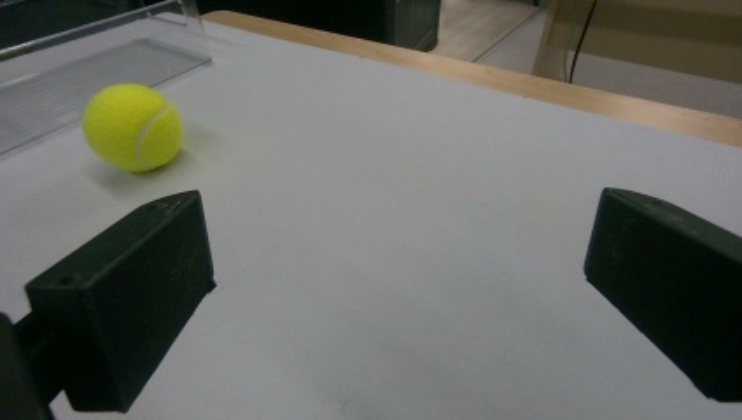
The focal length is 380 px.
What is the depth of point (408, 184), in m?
0.288
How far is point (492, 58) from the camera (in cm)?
211.7
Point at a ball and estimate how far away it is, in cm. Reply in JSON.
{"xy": [135, 128], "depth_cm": 27.3}
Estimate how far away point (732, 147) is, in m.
0.301
